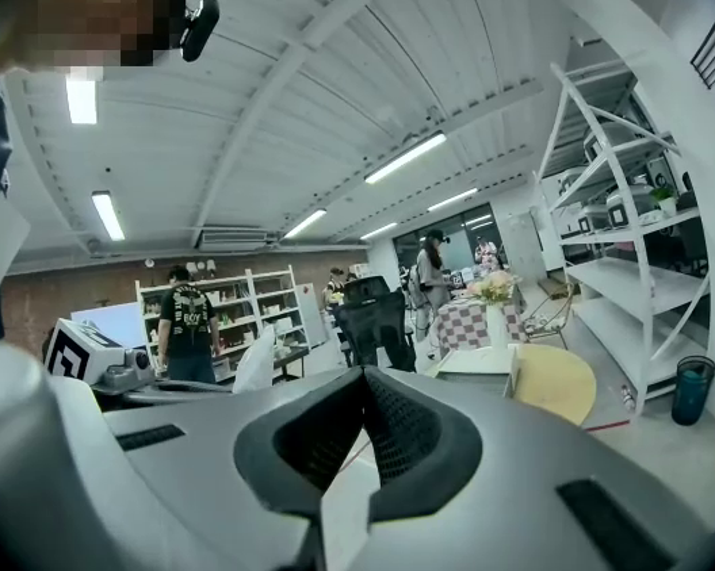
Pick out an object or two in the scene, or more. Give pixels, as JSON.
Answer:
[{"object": "round table", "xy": [559, 389]}]

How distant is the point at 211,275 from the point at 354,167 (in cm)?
324.5

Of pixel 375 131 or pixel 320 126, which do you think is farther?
pixel 375 131

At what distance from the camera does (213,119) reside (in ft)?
4.422

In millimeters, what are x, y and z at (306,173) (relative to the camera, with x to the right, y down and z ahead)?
(-765, -1635, 2731)

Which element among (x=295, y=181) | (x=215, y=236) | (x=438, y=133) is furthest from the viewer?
(x=215, y=236)

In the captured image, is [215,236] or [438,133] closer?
[438,133]

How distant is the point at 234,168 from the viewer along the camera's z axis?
215.9 cm

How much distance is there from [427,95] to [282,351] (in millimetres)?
3229

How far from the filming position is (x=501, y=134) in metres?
2.366

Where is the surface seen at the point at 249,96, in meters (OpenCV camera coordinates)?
(-0.974, -1.625, 1.259)

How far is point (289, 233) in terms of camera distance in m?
4.002

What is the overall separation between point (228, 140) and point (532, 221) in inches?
241.74

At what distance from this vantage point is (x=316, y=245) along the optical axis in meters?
5.452

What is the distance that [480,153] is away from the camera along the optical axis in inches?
115.11

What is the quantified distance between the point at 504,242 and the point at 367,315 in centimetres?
494.6

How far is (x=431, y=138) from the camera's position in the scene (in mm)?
1908

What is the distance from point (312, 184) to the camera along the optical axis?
306.2cm
